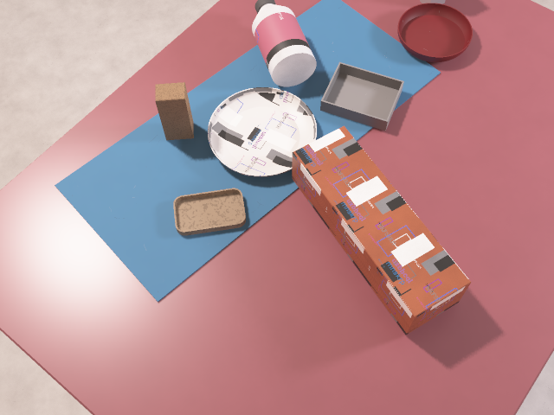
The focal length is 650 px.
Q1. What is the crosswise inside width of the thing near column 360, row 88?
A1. 3 inches.

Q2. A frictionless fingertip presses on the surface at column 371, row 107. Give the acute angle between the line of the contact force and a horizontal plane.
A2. 90 degrees.

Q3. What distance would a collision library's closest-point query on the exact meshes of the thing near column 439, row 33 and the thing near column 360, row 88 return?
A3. 2 inches.

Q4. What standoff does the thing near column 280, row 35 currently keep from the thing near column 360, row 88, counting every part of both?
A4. 1 inch.

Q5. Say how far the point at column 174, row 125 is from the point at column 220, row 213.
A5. 5 inches.

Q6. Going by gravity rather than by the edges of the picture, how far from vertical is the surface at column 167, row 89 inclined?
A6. 90 degrees.

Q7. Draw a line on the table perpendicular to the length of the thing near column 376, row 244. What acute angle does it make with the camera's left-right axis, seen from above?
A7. 29 degrees.

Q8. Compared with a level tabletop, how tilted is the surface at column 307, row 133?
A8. 26 degrees.

